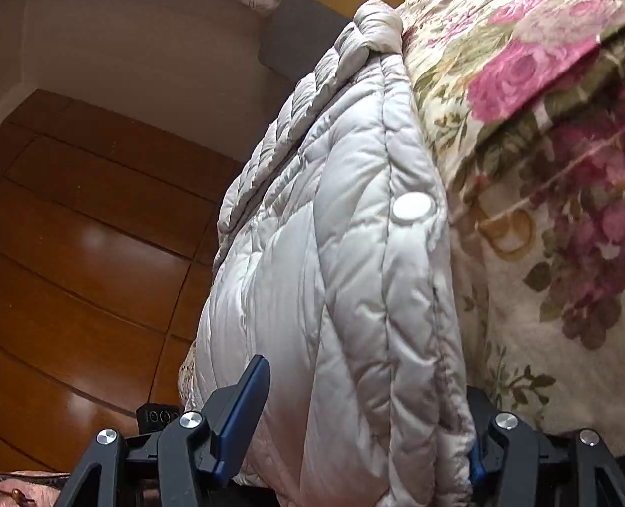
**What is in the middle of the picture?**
It is a light-coloured quilted, puffy garment with a snap button.

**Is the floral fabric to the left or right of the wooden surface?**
Right

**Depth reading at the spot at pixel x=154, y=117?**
5.2ft

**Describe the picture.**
A pale quilted garment sits between black gripper fingers, beside floral fabric and in front of a brown wooden surface.

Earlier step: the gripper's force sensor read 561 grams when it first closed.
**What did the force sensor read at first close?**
561 grams

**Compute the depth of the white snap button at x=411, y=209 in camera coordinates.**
0.3ft

